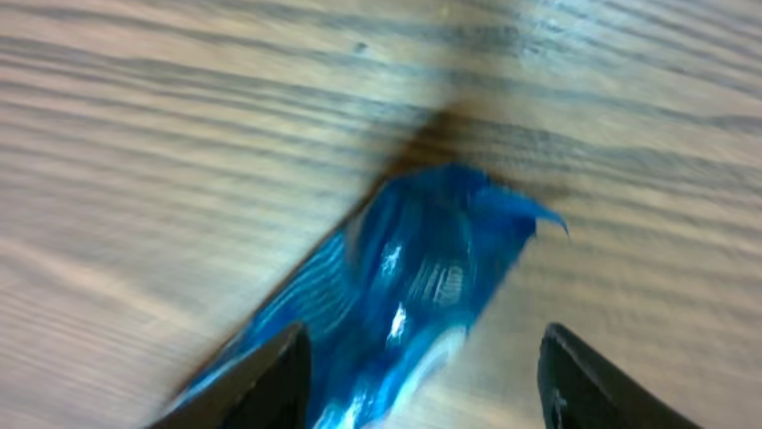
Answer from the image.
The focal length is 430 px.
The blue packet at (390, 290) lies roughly 1.2 inches from the fingertips.
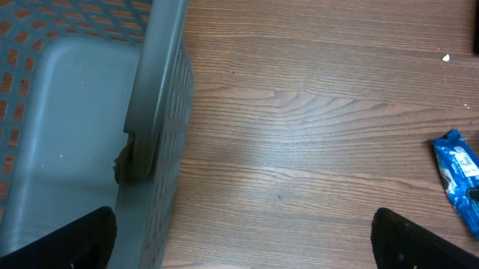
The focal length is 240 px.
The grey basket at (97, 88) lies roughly 15.2 inches from the fingertips.
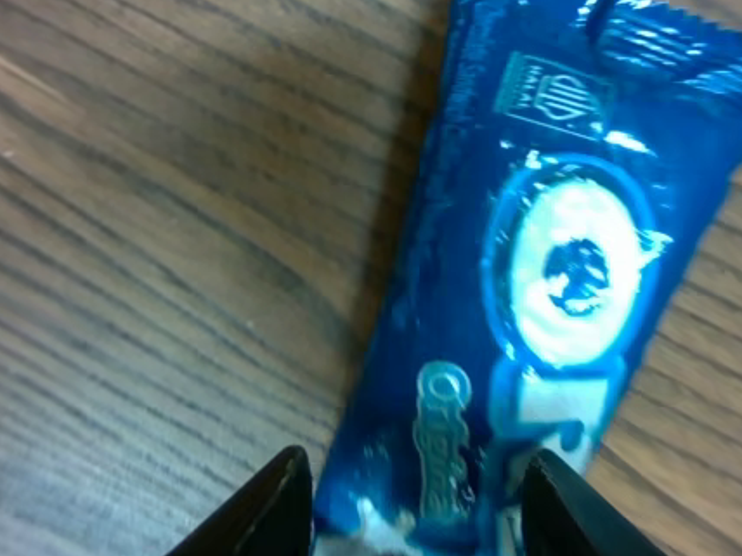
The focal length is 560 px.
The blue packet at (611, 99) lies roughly 2.7 inches from the fingertips.
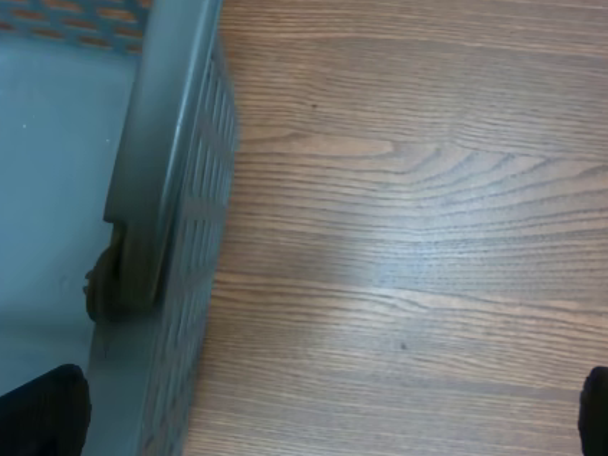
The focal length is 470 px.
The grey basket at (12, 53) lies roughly 16.9 inches from the fingertips.
